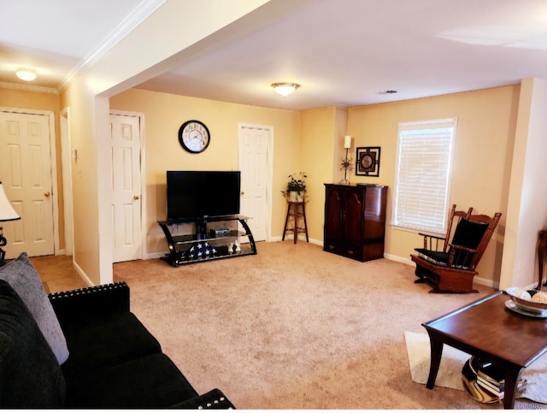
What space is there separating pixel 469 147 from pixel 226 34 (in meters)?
3.91

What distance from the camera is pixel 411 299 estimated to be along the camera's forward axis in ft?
12.9

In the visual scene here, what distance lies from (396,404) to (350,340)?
0.79 meters

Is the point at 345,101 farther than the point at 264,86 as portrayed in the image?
Yes

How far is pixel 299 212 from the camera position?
677 cm

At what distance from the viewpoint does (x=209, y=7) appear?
1764mm

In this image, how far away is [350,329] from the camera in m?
3.19

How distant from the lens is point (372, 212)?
17.8ft

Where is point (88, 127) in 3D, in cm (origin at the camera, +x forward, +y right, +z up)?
(376, -193, 82)

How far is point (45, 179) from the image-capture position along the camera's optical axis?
5211mm

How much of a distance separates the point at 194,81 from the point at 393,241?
3691 millimetres

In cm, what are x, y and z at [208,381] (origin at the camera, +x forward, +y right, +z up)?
(241, -43, -117)

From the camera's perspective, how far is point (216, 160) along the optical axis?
5801 mm

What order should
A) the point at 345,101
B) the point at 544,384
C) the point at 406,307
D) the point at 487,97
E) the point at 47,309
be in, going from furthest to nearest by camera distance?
1. the point at 345,101
2. the point at 487,97
3. the point at 406,307
4. the point at 544,384
5. the point at 47,309

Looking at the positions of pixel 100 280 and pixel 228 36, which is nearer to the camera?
pixel 228 36

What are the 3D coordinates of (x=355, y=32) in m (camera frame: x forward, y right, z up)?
(2.64, 0.60, 1.27)

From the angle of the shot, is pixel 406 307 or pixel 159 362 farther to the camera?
pixel 406 307

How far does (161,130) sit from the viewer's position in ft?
17.1

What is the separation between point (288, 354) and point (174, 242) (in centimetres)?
279

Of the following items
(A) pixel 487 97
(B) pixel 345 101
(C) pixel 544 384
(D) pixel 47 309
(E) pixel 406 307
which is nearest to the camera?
(D) pixel 47 309

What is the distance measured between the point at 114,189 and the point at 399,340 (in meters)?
4.01

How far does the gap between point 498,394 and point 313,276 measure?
2.64 metres

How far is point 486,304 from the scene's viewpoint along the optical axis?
2.70 m
